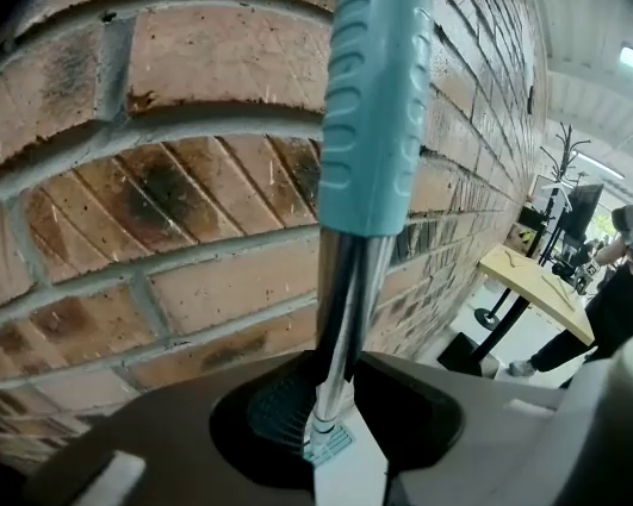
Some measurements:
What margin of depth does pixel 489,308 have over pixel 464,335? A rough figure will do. 10 in
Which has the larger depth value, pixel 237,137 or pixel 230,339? Pixel 230,339
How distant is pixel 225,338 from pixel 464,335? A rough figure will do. 63 in
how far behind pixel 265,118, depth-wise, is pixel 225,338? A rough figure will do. 2 in
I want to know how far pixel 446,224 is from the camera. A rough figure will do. 9 in
